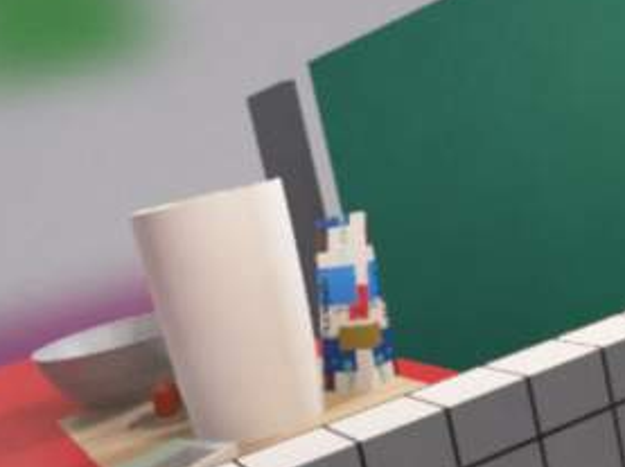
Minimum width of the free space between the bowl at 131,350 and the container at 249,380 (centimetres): 10.1
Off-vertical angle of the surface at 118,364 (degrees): 20
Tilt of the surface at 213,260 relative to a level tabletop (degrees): 89
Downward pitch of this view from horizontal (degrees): 5
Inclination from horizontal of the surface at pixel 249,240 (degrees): 89
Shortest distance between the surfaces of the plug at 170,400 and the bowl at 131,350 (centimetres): 2.3
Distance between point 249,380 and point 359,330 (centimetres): 13.1
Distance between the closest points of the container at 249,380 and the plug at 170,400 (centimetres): 5.3
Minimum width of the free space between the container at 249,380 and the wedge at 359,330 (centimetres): 1.3
